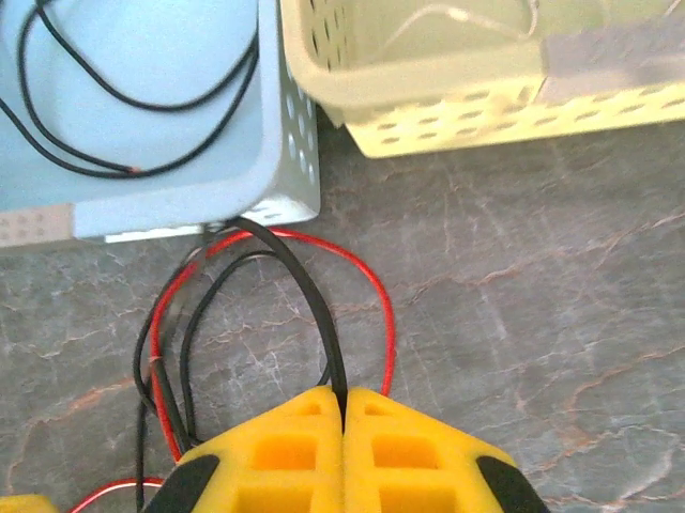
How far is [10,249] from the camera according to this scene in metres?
0.130

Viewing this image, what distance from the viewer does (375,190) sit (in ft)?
0.627

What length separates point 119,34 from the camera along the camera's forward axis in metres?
0.224

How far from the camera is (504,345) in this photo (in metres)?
0.173

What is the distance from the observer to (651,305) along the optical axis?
0.165 meters

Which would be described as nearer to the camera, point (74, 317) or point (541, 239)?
point (541, 239)

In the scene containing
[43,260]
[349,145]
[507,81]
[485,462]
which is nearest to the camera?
[485,462]

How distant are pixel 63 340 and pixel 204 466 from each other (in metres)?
0.196

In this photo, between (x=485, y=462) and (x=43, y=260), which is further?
(x=43, y=260)

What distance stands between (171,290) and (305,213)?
8.0 cm

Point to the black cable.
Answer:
[305,283]

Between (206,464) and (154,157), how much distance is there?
0.613 feet

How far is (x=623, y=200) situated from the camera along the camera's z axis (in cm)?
17.1

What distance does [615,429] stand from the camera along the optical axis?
0.531ft

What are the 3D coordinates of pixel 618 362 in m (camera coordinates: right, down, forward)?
(0.108, 0.044, 0.164)

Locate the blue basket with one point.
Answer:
(289, 160)

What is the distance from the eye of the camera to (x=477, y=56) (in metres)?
0.104

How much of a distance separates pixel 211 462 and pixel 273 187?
0.231 ft

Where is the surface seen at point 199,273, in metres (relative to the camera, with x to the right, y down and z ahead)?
(-0.071, 0.010, 0.202)
